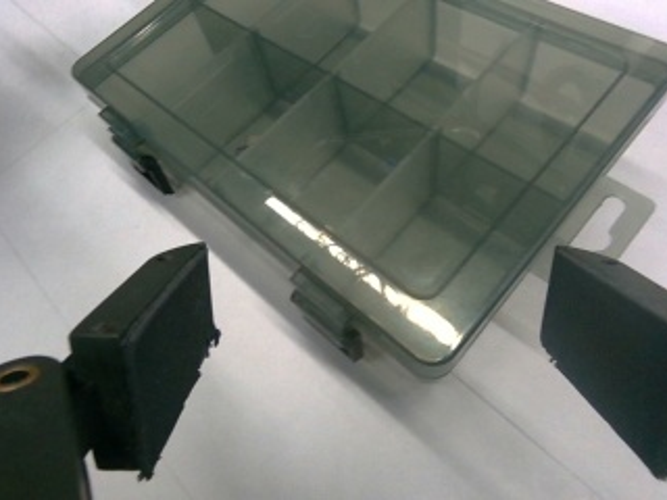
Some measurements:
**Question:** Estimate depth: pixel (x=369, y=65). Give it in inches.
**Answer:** Its depth is about 7.6 inches.

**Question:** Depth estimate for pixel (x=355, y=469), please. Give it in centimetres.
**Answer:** Depth: 15.3 centimetres.

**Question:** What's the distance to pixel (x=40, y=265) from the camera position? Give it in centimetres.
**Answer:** The depth is 21.4 centimetres.

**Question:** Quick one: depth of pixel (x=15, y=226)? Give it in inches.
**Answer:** Pixel (x=15, y=226) sits about 8.9 inches away.

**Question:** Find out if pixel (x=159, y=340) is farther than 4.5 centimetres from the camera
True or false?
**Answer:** true

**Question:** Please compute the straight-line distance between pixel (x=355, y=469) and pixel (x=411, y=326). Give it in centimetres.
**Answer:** approx 6.2 centimetres

